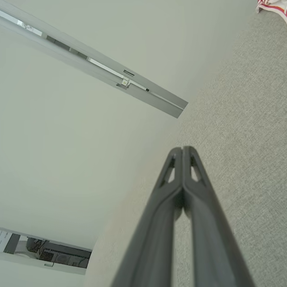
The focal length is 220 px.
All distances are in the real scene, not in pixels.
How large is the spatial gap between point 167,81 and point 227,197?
581 mm

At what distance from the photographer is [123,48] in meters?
0.691

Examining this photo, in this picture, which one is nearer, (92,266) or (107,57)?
(92,266)

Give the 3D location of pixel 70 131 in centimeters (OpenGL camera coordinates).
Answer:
(-26.9, 4.5, -87.9)

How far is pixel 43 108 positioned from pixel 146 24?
45.7cm

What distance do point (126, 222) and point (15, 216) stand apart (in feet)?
3.070

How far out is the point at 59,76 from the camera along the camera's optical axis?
75.5 centimetres

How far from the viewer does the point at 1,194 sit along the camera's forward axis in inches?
42.74

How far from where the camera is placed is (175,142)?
1.372ft

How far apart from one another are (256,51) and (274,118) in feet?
0.430

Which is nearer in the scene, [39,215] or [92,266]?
[92,266]

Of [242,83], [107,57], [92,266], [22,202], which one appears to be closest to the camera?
[242,83]

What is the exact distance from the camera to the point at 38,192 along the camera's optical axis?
3.542 ft

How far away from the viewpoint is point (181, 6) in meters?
0.608

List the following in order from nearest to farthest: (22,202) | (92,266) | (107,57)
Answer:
(92,266) → (107,57) → (22,202)

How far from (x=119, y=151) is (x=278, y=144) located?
77.1cm

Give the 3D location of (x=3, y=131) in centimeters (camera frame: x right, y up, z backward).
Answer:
(-50.8, 4.6, -88.5)

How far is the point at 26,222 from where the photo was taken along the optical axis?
1.208 metres

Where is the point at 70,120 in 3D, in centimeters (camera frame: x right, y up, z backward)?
(-26.1, 8.4, -85.0)

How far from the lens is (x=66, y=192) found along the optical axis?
1.077 meters

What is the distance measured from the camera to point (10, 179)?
1.034 meters

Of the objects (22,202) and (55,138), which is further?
(22,202)

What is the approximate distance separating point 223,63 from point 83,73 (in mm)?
503
